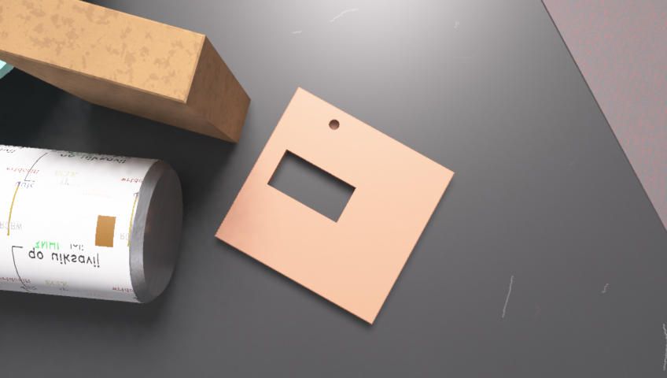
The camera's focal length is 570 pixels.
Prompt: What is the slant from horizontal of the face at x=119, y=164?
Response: approximately 60°

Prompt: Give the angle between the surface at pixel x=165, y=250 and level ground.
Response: approximately 90°

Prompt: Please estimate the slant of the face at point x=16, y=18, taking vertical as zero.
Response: approximately 90°

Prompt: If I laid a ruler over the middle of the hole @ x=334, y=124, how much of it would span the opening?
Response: approximately 0.6 centimetres

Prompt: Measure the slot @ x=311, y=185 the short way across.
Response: approximately 2.3 centimetres

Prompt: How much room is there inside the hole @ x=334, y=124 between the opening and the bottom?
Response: approximately 0.7 centimetres

